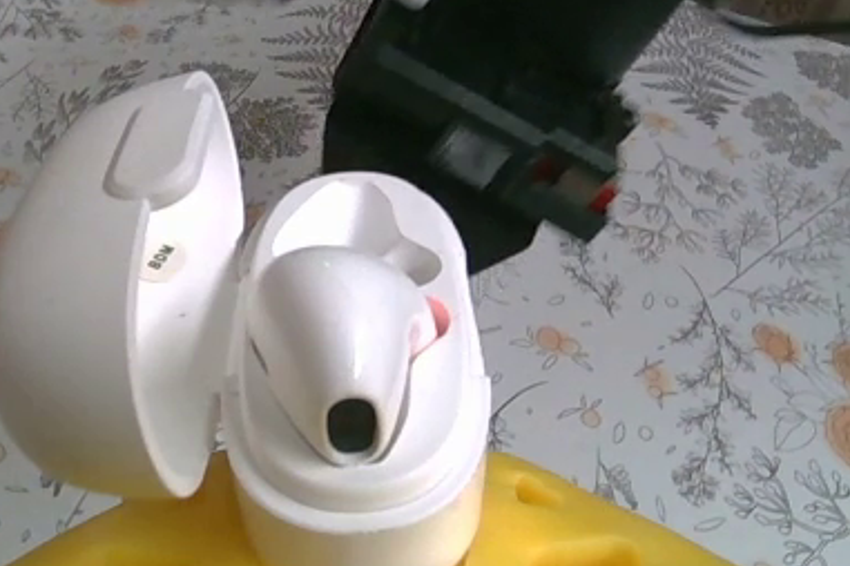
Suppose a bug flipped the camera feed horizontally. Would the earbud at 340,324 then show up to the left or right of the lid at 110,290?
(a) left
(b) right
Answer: (a)
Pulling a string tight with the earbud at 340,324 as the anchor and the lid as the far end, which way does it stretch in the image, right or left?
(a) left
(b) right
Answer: (a)
